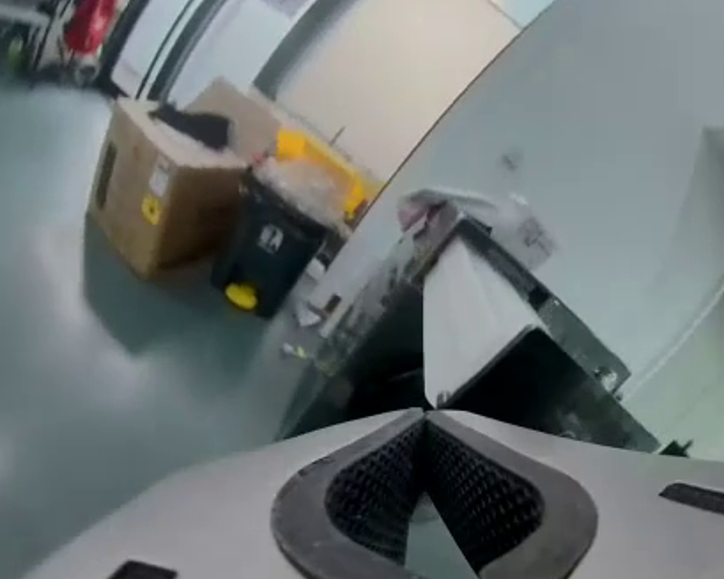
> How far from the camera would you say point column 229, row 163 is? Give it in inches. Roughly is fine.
35
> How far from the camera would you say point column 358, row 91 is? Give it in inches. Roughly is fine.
51
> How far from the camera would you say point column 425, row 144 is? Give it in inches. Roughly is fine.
42
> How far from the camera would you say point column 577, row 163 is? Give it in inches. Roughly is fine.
37
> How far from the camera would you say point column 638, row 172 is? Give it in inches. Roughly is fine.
34
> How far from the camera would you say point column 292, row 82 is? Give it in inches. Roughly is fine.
52
